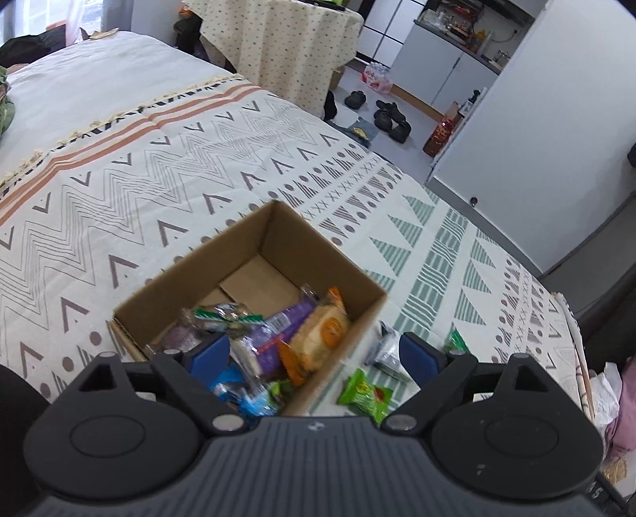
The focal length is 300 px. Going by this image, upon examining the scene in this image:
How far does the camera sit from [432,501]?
0.035 metres

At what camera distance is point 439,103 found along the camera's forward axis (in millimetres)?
2115

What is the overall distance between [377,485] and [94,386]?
86 millimetres

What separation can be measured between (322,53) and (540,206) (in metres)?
1.291

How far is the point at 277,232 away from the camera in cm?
31.2

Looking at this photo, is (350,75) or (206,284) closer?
(206,284)

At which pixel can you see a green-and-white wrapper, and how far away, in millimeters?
(223, 314), 238 millimeters

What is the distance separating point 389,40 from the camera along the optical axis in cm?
230.7

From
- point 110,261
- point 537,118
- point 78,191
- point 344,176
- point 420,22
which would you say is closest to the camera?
point 110,261

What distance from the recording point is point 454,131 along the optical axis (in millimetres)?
1479

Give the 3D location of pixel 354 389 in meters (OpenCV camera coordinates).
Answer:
(0.040, 0.128, 0.284)

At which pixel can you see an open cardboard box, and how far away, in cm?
(254, 278), 33.2 cm

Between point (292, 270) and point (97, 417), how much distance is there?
0.934ft

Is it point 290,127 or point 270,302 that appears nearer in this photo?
point 270,302

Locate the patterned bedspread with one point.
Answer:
(119,191)

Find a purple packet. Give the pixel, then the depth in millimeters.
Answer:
(278, 334), 262 millimeters

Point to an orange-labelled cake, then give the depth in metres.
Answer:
(324, 332), 0.267 metres

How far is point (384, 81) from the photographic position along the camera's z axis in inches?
80.21

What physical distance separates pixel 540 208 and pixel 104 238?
171.8 centimetres

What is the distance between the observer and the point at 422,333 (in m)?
0.378

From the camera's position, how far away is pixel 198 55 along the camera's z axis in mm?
1028

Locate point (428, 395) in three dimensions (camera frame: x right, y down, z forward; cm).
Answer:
(3.0, 3.5, 6.9)

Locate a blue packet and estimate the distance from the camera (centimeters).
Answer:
[249, 398], 23.0 centimeters
